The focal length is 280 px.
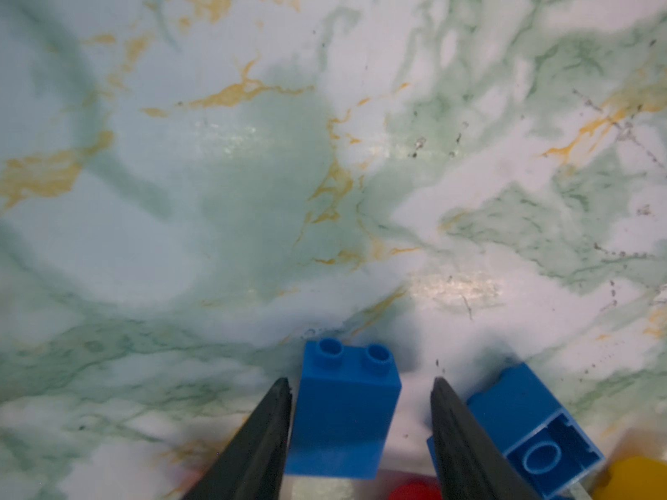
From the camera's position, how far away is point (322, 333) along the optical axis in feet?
0.329

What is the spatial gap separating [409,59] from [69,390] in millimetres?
145

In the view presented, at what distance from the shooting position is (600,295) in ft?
0.321

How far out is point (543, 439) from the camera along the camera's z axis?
0.298ft

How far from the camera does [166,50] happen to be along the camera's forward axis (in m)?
0.072

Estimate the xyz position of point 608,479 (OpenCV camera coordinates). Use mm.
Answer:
(134, 105, 130)

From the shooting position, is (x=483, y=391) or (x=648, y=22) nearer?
(x=648, y=22)

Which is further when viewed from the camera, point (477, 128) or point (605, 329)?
point (605, 329)

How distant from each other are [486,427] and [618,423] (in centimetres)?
8.0

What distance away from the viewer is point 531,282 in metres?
0.095

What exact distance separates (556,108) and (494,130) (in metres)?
0.020

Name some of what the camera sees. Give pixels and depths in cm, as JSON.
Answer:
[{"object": "upright blue brick", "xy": [346, 411], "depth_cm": 9.1}]

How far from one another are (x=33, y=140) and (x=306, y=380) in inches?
3.72

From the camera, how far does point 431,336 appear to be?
0.102 metres

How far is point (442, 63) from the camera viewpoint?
73 mm

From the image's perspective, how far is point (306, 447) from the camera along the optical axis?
0.095 metres

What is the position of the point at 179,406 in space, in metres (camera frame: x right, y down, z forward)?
(-0.054, 0.051, 0.108)

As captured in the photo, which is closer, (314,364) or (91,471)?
(314,364)
